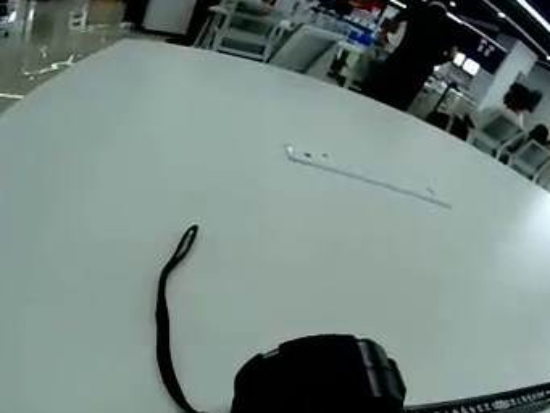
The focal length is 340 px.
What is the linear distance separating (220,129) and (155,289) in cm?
29.8

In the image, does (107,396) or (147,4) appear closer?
(107,396)

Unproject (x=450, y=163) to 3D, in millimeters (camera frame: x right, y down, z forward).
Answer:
(429, -120, 768)

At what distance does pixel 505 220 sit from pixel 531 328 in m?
0.35

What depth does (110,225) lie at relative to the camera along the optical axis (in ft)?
0.91

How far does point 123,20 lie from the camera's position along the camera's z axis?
4.36m

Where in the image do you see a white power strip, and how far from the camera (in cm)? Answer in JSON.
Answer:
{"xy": [365, 178], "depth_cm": 49.9}

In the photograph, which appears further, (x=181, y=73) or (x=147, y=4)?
(x=147, y=4)

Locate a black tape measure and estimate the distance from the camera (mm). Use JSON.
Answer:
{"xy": [316, 402], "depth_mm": 123}

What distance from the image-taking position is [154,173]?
1.156 feet

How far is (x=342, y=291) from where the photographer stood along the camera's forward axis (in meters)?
0.29

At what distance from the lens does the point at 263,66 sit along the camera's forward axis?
35.63 inches

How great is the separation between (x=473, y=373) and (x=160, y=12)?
5.61 m

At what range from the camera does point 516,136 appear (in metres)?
2.50

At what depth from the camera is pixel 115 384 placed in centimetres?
17.1

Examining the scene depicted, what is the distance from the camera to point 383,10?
5.32 metres

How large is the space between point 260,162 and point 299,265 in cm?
18.0

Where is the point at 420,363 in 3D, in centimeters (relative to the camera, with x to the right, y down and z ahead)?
(11.9, 13.0, 24.4)
